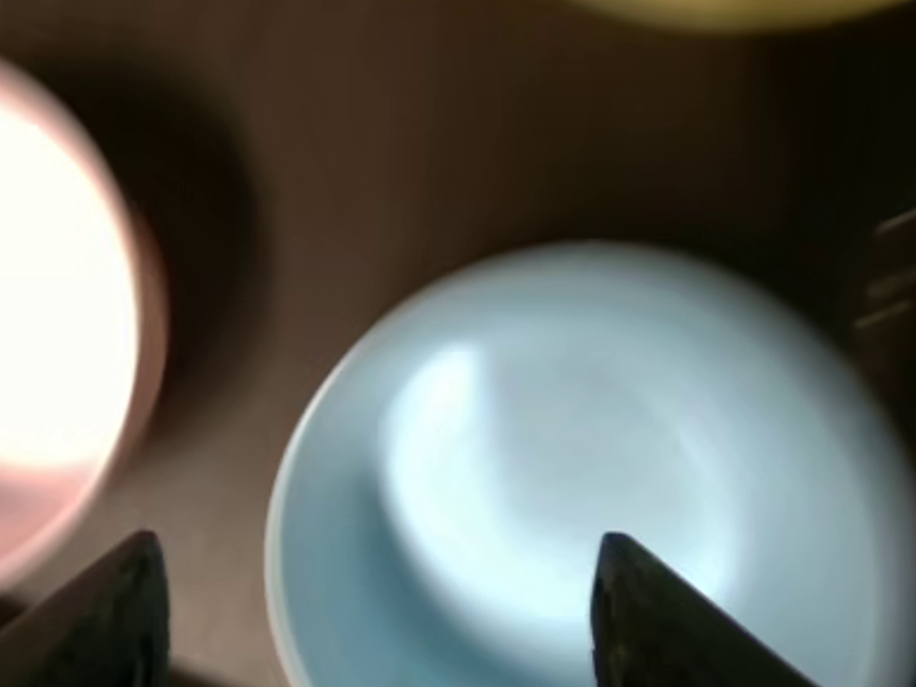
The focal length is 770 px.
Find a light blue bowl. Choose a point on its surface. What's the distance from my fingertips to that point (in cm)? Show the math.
Where the fingertips would meet: pixel (369, 601), depth: about 9.5 cm
Light blue bowl: pixel (591, 393), depth: about 19.5 cm
Ahead = object depth - fingertip depth = 19.5 - 9.5 = 10.0 cm
Right of the fingertips: about 5.6 cm
Down from the fingertips: about -1.6 cm
Total distance = sqrt(ahead^2 + right^2 + down^2) = sqrt(10.0^2 + 5.6^2 + (-1.6)^2) = 11.6 cm
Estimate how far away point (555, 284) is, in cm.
19.7
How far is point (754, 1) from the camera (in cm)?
19.1
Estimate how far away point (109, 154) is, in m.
0.217
